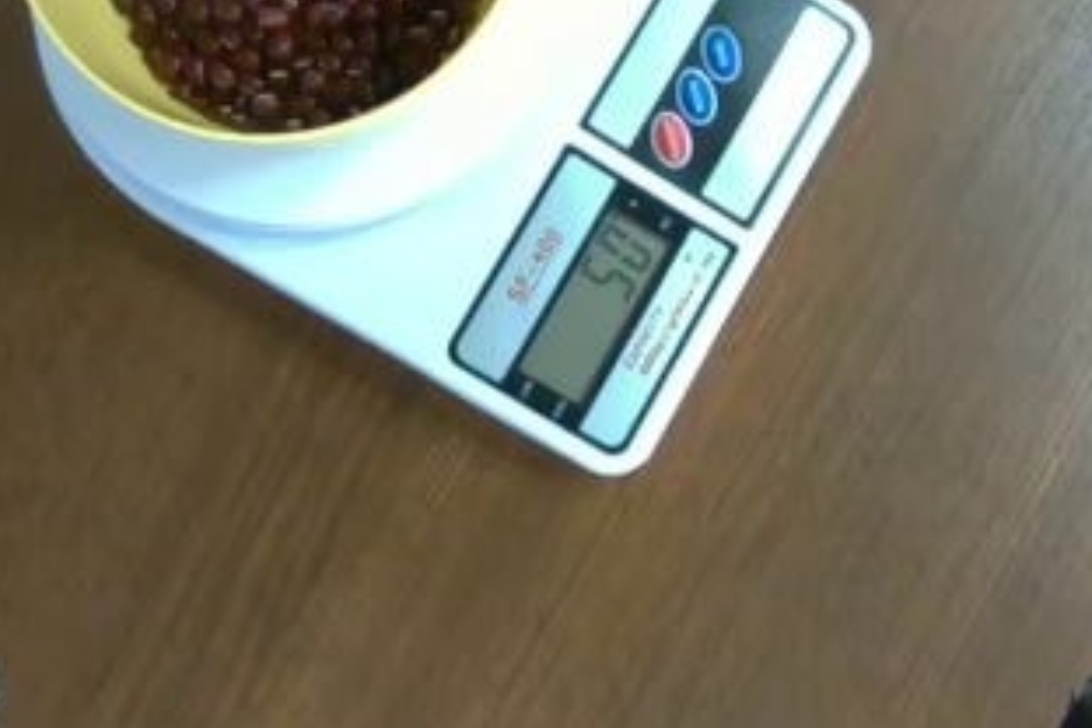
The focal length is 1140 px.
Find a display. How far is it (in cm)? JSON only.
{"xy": [621, 260], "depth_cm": 31.4}
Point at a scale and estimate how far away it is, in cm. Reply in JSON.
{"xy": [526, 239], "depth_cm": 31.0}
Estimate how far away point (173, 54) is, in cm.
29.0
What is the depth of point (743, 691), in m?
0.317
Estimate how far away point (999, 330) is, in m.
0.333
